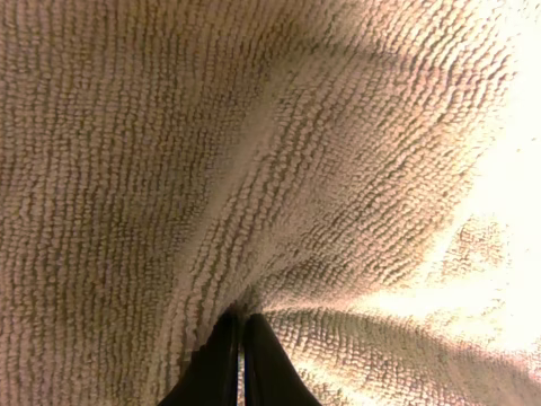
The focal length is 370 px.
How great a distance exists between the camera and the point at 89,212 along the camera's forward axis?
78 mm

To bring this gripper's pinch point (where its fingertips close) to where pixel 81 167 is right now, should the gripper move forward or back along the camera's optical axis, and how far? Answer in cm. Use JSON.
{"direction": "back", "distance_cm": 1.9}

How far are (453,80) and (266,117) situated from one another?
5.5 centimetres

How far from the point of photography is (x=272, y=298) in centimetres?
9.9

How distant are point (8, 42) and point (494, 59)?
0.122 m

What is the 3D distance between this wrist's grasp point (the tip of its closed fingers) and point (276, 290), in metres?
0.016

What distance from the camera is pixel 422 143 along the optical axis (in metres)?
0.104

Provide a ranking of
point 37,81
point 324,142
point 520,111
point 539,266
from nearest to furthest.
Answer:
1. point 37,81
2. point 324,142
3. point 520,111
4. point 539,266

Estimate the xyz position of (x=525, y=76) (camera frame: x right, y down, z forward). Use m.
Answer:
(0.076, -0.038, 0.115)

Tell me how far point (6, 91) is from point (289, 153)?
0.202ft

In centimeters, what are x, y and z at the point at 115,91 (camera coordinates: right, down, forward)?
(-3.3, -2.4, 7.5)

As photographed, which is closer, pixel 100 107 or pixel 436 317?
pixel 100 107

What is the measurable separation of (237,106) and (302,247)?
0.132ft

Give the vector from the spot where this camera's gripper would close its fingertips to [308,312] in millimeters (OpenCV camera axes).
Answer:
(20, -3, 10)

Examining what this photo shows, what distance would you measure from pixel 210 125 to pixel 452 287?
9.5 centimetres

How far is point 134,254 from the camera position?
0.084 metres

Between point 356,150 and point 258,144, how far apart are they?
2.8cm

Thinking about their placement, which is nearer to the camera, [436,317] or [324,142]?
[324,142]

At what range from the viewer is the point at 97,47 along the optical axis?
7.2 cm

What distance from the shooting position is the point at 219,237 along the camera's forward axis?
0.088 m

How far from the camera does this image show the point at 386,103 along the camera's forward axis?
9.9 cm

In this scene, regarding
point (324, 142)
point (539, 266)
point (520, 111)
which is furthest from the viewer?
point (539, 266)

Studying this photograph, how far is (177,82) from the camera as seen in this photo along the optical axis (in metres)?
0.082

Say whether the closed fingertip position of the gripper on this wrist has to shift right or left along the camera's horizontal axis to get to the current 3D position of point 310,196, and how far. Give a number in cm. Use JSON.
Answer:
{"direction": "right", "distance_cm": 1.9}

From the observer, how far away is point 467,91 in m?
0.106

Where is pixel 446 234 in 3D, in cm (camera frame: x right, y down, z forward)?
(5.4, 1.0, 11.6)

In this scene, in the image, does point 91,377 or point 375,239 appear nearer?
point 91,377
